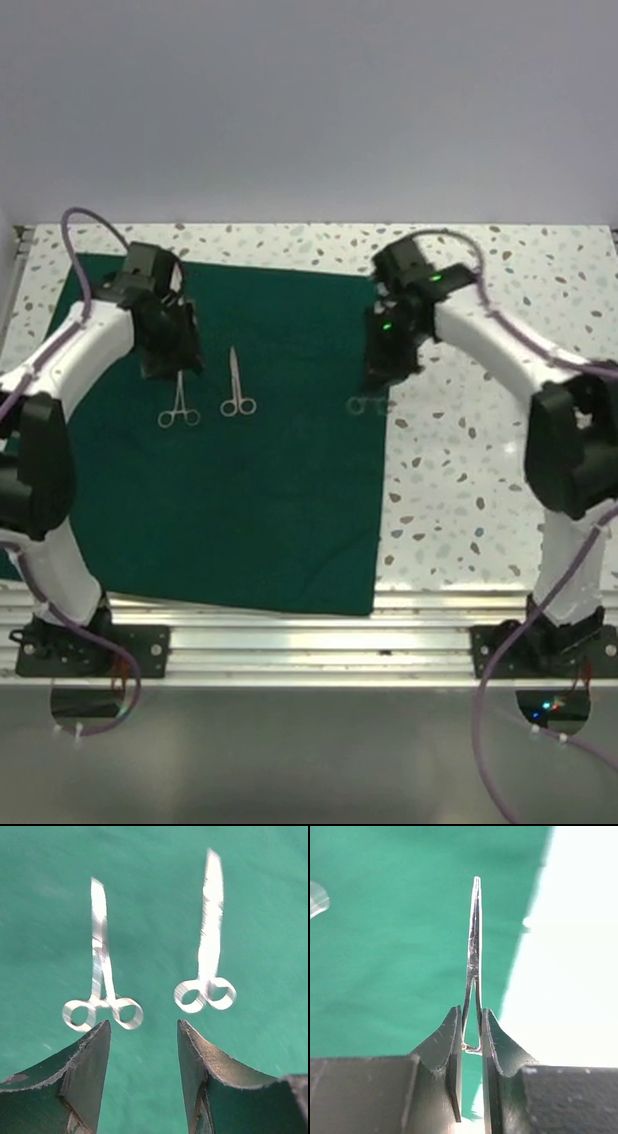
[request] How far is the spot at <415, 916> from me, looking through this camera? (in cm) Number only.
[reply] 22.2
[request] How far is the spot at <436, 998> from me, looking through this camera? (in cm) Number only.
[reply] 26.8
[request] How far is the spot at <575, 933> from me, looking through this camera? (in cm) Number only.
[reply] 18.7
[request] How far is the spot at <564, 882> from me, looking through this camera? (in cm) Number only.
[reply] 16.9
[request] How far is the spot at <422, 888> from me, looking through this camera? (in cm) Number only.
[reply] 20.6
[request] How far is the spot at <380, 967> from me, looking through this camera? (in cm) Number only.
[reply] 27.0
